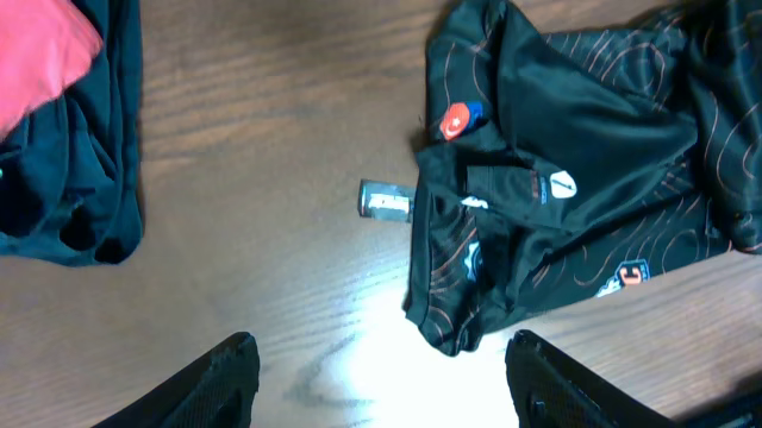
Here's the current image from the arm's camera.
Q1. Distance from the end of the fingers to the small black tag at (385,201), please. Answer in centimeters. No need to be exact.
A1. Close to 23 centimeters.

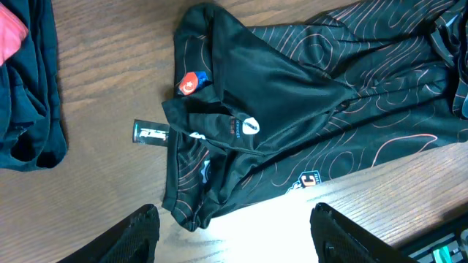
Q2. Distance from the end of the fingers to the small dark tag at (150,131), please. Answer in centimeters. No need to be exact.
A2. Close to 25 centimeters.

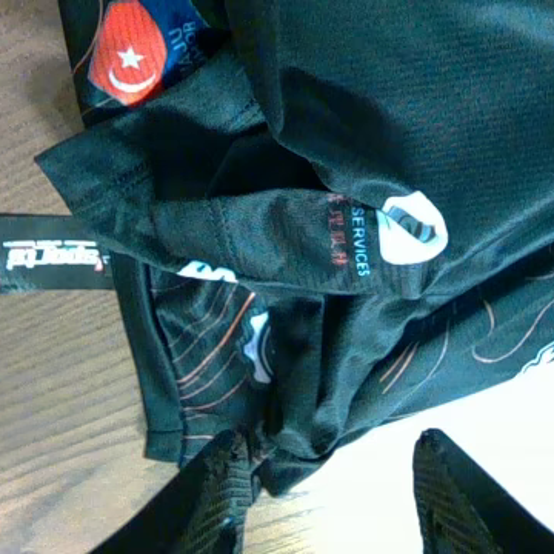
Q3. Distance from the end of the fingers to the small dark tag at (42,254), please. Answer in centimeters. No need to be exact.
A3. Close to 15 centimeters.

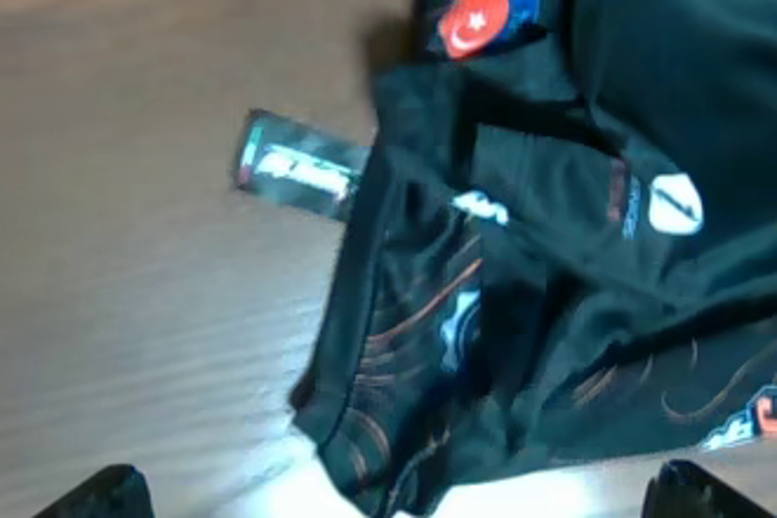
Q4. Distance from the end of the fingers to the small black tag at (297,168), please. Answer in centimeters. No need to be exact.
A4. Close to 21 centimeters.

